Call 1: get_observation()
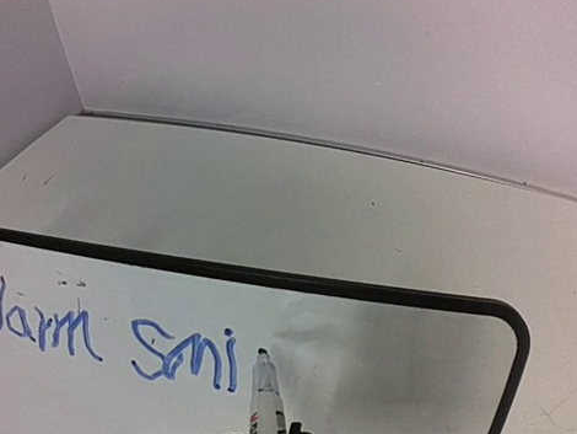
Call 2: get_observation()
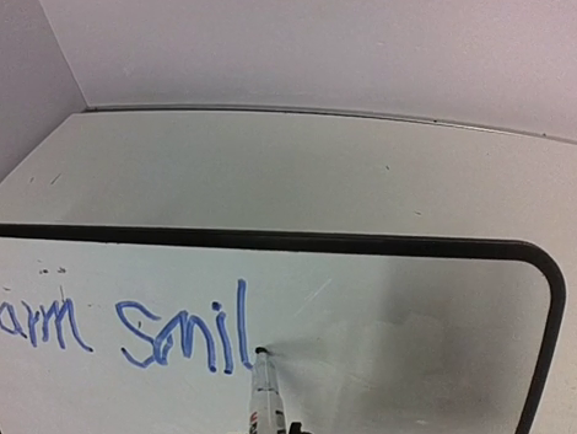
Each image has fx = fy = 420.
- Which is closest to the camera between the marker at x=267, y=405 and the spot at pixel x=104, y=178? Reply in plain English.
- The marker at x=267, y=405 is closest.
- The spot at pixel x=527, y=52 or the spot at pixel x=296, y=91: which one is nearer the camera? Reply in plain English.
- The spot at pixel x=527, y=52.
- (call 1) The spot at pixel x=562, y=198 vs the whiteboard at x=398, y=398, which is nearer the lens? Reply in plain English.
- The whiteboard at x=398, y=398 sits closer.
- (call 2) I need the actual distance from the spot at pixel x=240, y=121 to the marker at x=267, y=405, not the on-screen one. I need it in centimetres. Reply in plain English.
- About 52.9 cm.
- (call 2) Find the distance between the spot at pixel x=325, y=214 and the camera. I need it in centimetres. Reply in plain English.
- That's 42.6 cm.
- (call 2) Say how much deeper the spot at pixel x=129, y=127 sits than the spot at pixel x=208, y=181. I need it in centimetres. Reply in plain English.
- Roughly 15.1 cm.
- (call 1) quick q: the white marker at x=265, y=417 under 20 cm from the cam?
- Yes.
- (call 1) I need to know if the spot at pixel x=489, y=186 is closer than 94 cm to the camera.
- Yes.
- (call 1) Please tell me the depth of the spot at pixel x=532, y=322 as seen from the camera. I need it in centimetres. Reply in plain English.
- Roughly 35.3 cm.
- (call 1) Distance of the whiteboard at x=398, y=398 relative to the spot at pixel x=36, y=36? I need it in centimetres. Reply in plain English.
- I'd say 83.9 cm.
